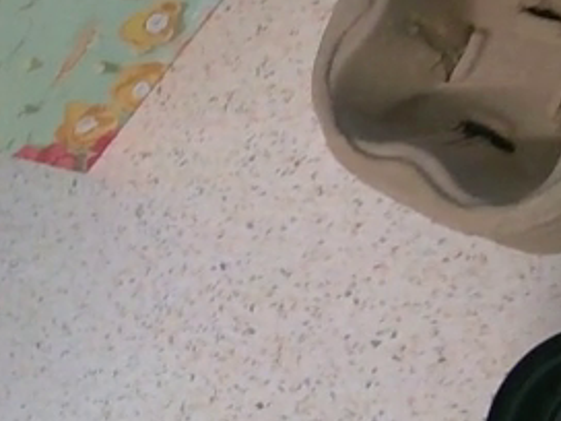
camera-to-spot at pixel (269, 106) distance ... 42 centimeters
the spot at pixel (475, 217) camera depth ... 24 centimeters
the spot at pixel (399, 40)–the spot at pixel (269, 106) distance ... 15 centimeters
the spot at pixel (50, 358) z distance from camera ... 49 centimeters
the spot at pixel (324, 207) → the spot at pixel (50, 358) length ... 21 centimeters
